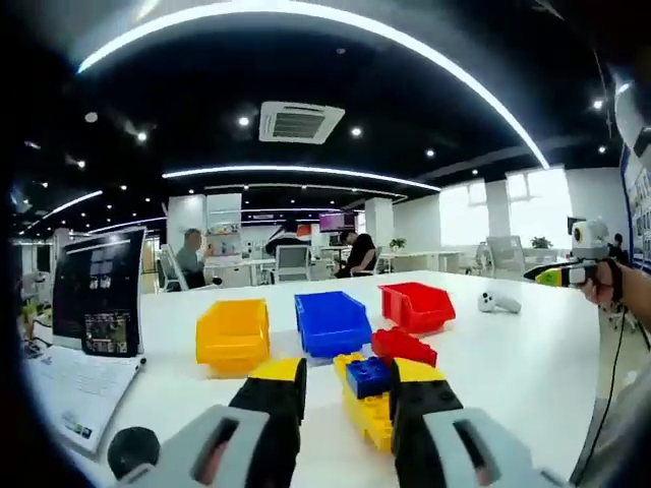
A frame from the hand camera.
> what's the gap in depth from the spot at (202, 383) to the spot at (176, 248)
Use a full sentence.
The depth of the spot at (176, 248) minus the depth of the spot at (202, 383) comes out to 140.9 inches.
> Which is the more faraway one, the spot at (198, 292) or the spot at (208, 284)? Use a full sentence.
When the spot at (198, 292) and the spot at (208, 284) are compared by camera distance, the farther is the spot at (208, 284).
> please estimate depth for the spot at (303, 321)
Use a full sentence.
In this image, the depth of the spot at (303, 321) is roughly 13.2 inches.
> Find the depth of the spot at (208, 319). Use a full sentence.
The spot at (208, 319) sits 11.8 inches from the camera.
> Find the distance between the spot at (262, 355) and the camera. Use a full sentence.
Seen from the camera, the spot at (262, 355) lies at a depth of 11.3 inches.
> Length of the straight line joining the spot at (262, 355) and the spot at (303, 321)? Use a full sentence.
As the crow flies, the spot at (262, 355) to the spot at (303, 321) is 3.4 inches.
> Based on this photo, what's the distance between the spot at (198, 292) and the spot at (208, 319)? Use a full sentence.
Between the spot at (198, 292) and the spot at (208, 319), the distance is 28.7 inches.
